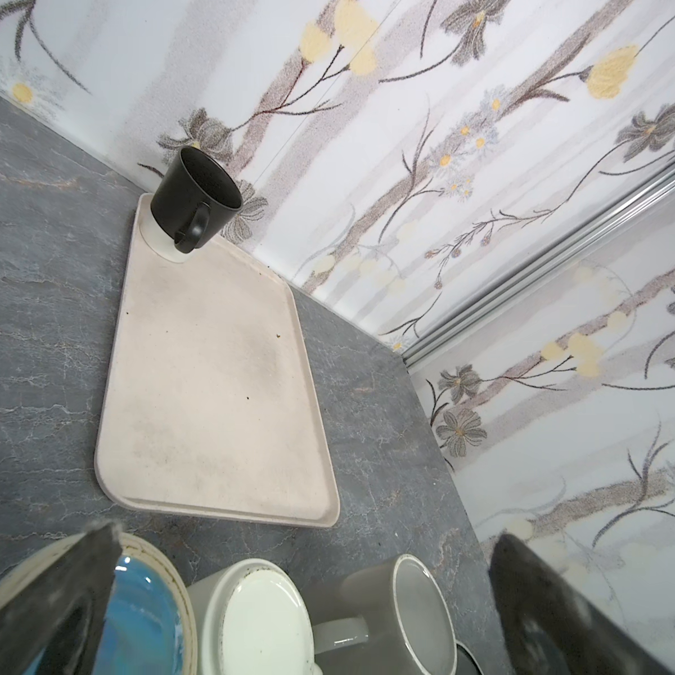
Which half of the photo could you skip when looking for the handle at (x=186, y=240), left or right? Right
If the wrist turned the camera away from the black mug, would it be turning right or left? Right
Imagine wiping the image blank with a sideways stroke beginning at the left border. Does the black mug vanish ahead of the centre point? Yes
